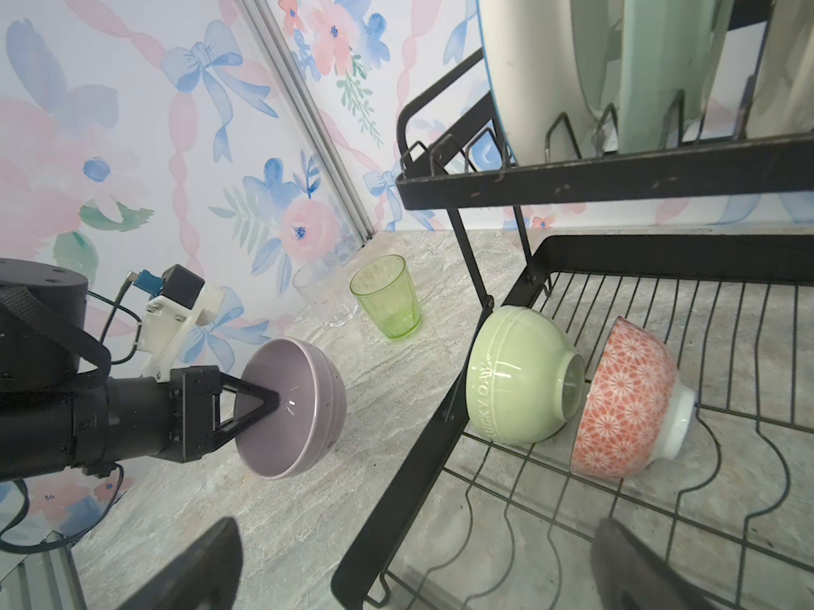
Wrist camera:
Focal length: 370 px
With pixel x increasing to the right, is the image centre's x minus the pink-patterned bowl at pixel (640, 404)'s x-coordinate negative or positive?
negative

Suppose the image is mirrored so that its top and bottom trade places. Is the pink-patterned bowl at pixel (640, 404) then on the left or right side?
right

